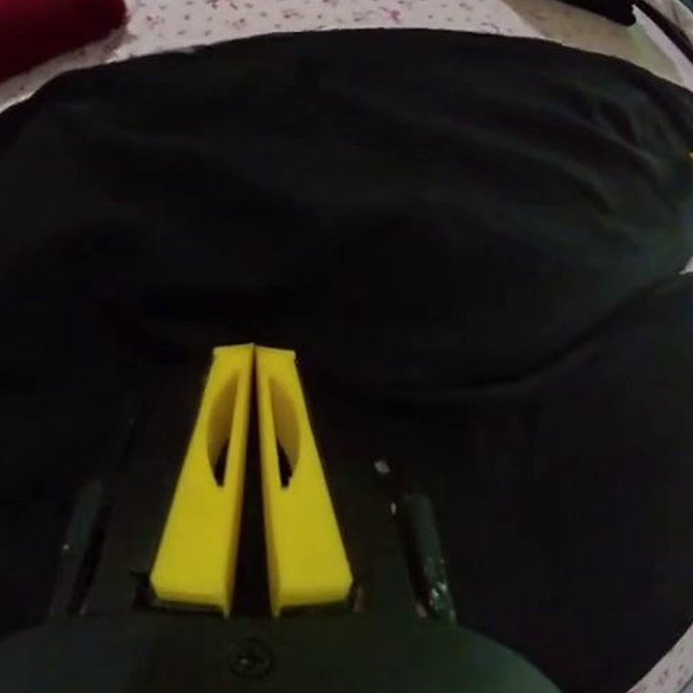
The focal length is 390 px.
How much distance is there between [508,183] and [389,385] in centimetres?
14.7

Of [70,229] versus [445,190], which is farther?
[445,190]

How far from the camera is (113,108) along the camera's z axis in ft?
0.540

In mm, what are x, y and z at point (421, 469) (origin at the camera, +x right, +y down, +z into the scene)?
(32, 49, 155)

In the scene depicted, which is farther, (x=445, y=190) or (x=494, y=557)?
(x=445, y=190)

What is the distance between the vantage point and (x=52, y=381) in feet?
0.409

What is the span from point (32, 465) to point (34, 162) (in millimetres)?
147

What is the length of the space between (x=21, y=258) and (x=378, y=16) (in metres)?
0.310

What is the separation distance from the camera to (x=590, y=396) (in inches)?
7.37

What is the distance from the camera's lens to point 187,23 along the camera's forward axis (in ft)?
0.703

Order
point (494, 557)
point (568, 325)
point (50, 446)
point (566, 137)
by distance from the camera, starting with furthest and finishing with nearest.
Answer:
point (566, 137), point (568, 325), point (494, 557), point (50, 446)

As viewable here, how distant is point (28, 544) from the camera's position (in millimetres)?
102

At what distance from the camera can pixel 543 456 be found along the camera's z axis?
172 millimetres

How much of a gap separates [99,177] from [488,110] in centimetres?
23.9

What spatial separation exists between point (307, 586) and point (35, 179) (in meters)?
0.199

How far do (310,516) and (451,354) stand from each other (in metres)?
0.110

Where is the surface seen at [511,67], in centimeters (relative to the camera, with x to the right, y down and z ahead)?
(14.0, -21.2, 25.4)

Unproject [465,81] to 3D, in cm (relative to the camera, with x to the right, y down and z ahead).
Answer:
(9.1, -18.0, 23.5)

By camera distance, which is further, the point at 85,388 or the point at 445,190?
the point at 445,190

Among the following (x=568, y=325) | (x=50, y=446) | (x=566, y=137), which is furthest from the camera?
(x=566, y=137)

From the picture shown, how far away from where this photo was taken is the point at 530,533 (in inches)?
6.40

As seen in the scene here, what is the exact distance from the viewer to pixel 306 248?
6.38 inches

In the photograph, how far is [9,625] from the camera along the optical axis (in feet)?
0.302
